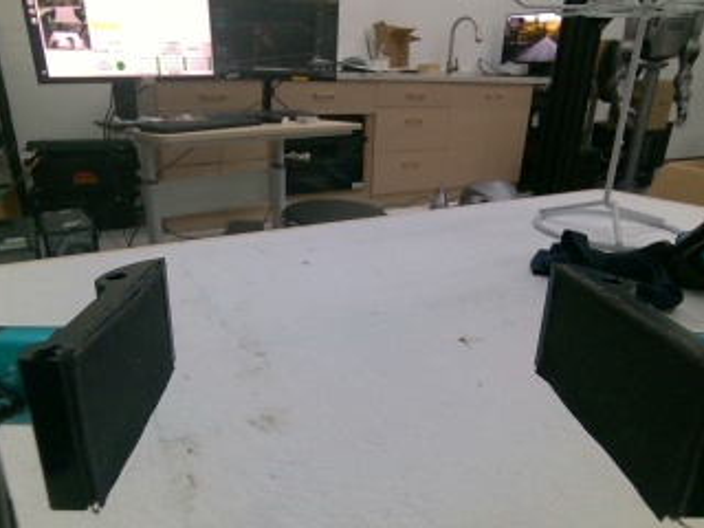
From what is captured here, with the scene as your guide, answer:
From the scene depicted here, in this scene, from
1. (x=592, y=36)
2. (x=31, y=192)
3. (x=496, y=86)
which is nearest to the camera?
(x=31, y=192)

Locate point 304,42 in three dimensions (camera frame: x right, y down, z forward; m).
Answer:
(-0.189, -0.871, 1.859)

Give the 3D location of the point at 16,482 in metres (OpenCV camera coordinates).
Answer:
(-0.121, 0.079, 0.159)

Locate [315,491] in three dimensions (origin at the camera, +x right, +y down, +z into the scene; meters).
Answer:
(-0.013, 0.081, 0.168)

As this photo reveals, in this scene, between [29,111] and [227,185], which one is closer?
[227,185]

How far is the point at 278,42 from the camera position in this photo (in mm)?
1811

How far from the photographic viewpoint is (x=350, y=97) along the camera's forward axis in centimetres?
237.8

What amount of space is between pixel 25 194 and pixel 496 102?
251.4cm

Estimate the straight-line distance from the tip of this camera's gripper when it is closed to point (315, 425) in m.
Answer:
0.111

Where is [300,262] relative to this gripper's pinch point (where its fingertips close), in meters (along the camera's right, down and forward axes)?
(-0.044, -0.007, 0.288)

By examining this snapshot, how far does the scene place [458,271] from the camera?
402 millimetres

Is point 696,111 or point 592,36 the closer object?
point 592,36

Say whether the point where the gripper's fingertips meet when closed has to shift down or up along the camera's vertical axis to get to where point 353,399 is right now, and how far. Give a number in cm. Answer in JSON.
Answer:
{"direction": "down", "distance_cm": 5.7}

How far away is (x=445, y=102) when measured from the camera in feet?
8.757

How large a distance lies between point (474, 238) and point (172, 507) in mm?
397

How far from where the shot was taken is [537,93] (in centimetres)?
301.5

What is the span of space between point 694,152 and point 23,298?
14.591 ft

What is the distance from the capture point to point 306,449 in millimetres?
188

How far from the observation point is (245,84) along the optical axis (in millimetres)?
1967

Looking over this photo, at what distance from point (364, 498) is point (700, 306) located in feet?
1.003

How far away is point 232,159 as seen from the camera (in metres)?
2.139

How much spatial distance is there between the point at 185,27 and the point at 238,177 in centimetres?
73.5

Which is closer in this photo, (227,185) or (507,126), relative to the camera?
(227,185)

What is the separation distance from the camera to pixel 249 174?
86.51 inches

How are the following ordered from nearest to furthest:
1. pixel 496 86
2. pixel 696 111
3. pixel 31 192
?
pixel 31 192
pixel 496 86
pixel 696 111

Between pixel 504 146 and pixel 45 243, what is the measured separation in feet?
8.301

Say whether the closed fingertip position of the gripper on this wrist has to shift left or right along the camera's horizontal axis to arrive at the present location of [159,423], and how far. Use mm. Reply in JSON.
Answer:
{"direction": "left", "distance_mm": 82}
